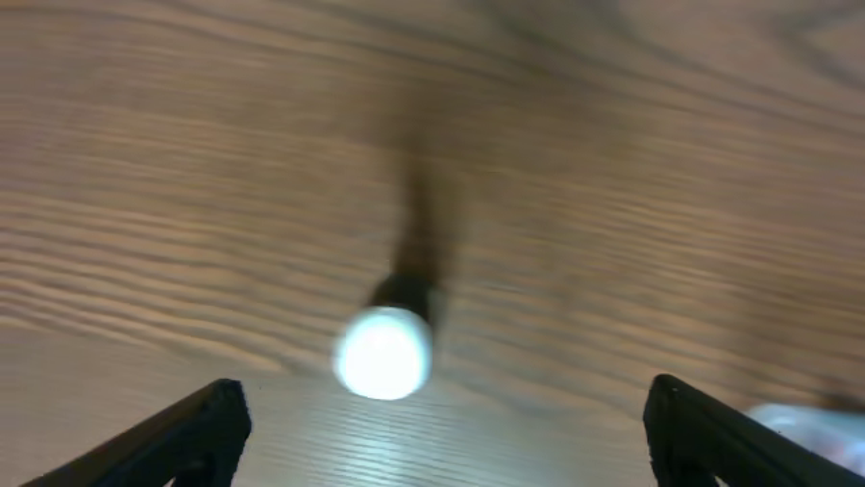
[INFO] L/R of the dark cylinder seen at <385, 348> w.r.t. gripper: Left
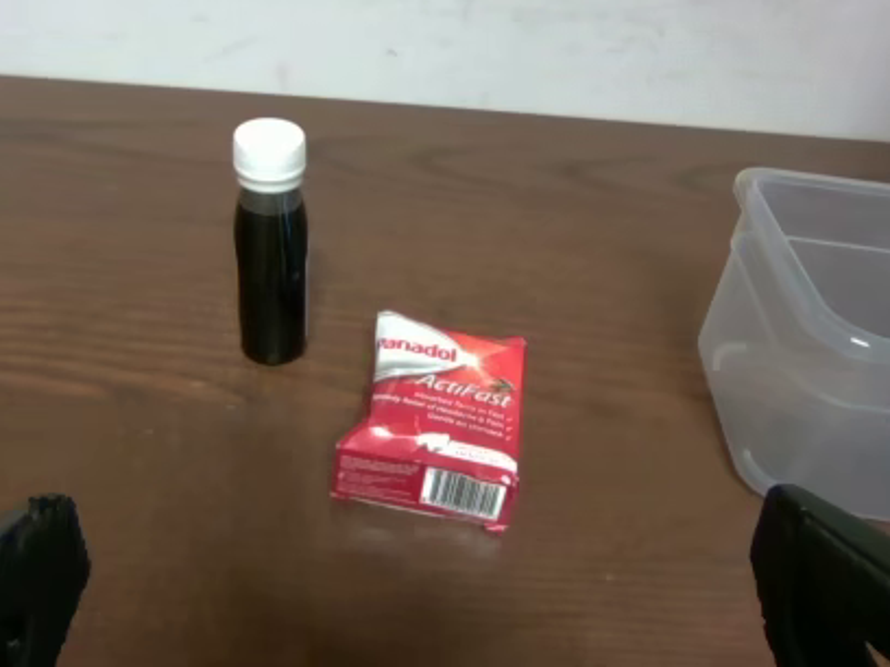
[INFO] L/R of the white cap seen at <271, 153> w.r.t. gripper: Left
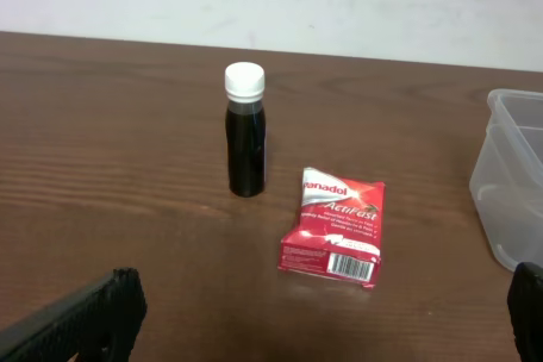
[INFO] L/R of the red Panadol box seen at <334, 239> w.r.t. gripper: Right
